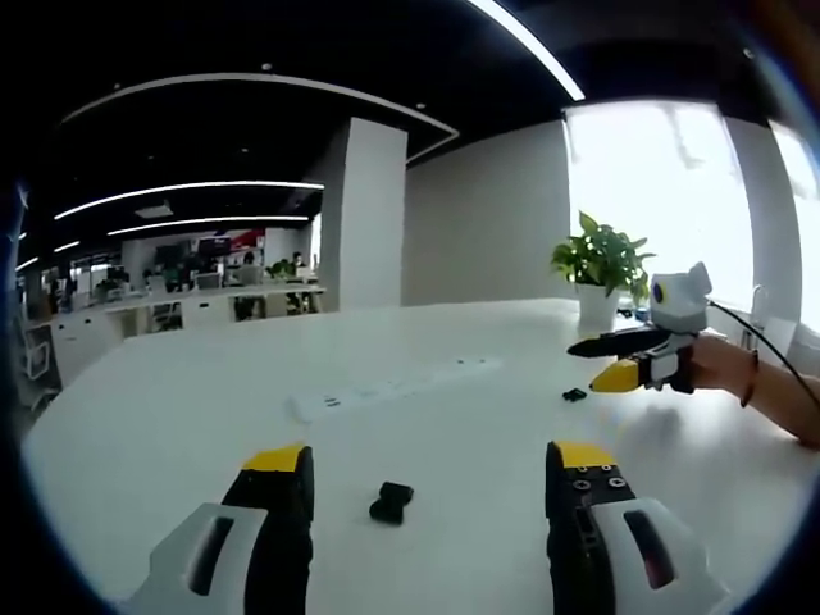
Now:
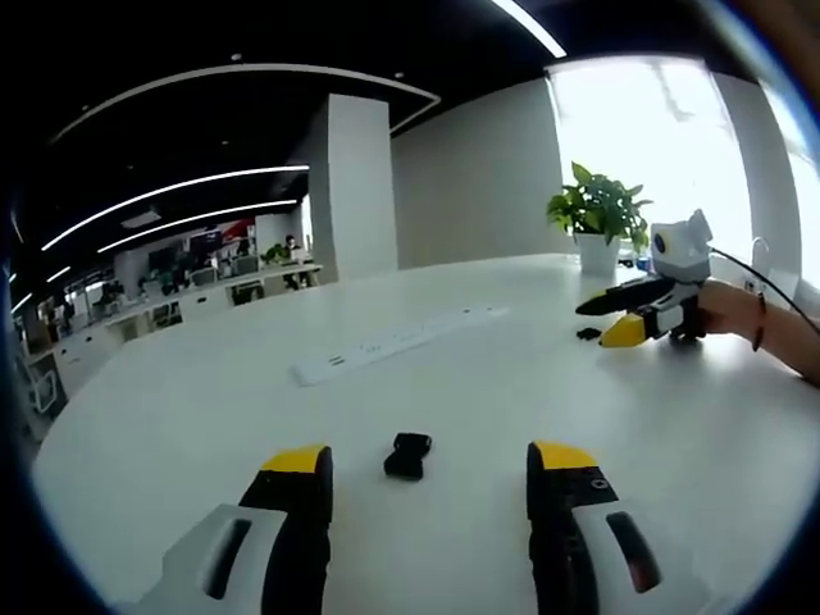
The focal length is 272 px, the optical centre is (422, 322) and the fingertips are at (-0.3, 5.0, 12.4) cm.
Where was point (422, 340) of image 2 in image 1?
[416, 388]
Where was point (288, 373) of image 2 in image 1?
[283, 406]
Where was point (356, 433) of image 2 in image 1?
[346, 476]
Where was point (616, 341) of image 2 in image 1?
[608, 386]
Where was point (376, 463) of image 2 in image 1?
[362, 506]
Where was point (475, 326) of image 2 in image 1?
[469, 377]
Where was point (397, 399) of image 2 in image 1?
[386, 447]
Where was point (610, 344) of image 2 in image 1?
[601, 388]
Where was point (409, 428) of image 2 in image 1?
[395, 480]
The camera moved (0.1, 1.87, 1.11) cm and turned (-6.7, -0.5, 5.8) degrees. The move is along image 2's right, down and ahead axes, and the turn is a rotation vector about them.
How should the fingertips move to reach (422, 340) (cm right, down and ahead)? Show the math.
In image 1: (416, 388)
Lens distortion: too large to triangulate
Estimated depth ≈ 29.6 cm
Right of the camera = (x - centre x) * depth / focal length = (422 - 422) * 29.6 / 272 = 0.0 cm
Down from the camera = (y - centre y) * depth / focal length = (340 - 322) * 29.6 / 272 = 2.0 cm
From the fingertips = (right, down, depth) - fingertips = (0.0, 2.0, 29.6) - (-0.3, 5.0, 12.4) = (0.3, -3.0, 17.2) cm
Between the fingers? no
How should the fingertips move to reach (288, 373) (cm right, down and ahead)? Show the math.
In image 1: (283, 406)
Lens distortion: too large to triangulate
Estimated depth ≈ 23.3 cm
Right of the camera ≈ -12.6 cm
Down from the camera ≈ 4.9 cm
From the fingertips = (right, down, depth) - fingertips = (-12.6, 4.9, 23.3) - (-0.3, 5.0, 12.4) = (-12.3, -0.1, 10.9) cm
Between the fingers? no
